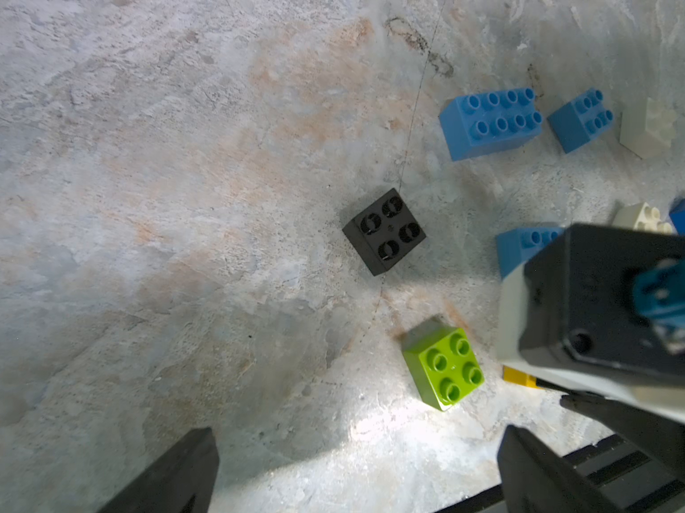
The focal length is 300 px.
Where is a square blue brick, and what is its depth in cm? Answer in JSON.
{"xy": [582, 120], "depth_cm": 22.2}
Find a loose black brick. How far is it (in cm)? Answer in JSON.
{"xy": [385, 229], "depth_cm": 16.0}
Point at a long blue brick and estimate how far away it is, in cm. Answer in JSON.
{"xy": [490, 122], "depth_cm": 19.3}
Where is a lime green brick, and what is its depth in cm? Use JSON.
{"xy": [442, 363], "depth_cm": 15.7}
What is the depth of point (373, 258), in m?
0.16
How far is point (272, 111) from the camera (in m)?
0.17
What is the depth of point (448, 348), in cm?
16.2
